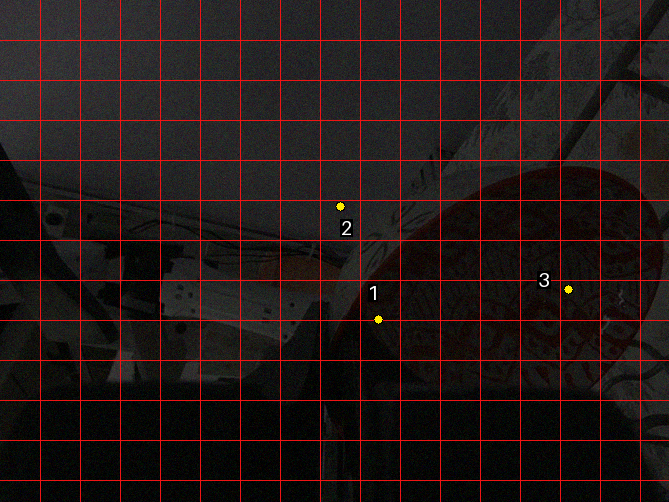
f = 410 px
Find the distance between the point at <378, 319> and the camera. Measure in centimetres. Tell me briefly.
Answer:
It's roughly 15.9 centimeters from the lens.
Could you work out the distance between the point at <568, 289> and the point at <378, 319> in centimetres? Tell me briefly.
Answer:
~8.0 centimeters
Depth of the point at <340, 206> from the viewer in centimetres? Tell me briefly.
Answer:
Looks like 73.2 centimeters.
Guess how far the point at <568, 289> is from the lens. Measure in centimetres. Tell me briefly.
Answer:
The depth is 16.7 centimeters.
